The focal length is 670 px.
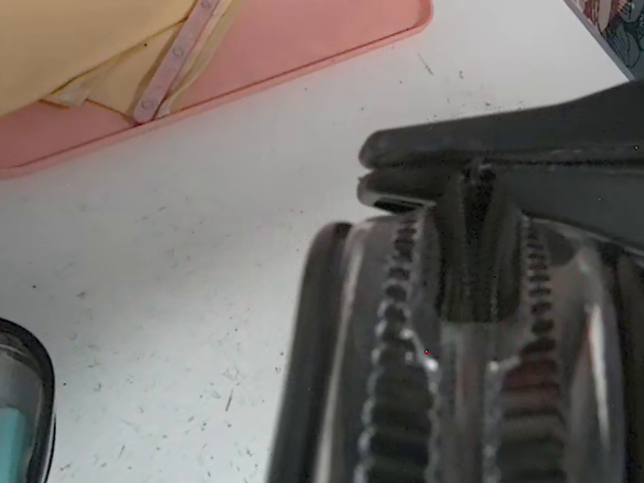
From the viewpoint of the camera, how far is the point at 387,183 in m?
0.11

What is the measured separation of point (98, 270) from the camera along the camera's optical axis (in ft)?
1.32

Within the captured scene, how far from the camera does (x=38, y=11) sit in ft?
1.47

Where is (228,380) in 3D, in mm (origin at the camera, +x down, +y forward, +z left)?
(72, 398, 48)

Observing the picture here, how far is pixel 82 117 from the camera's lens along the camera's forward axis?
43.7 centimetres

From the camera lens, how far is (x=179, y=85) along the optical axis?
1.512ft

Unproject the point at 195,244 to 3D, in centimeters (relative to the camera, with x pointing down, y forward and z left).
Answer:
(0.0, 42.7, 7.2)

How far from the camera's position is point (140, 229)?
1.381 feet

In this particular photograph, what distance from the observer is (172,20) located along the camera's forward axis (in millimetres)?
477

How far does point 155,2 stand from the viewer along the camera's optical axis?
47.9 centimetres

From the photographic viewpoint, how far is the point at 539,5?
64.4 cm

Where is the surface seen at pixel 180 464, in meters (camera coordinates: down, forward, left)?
(0.106, 0.373, 0.069)
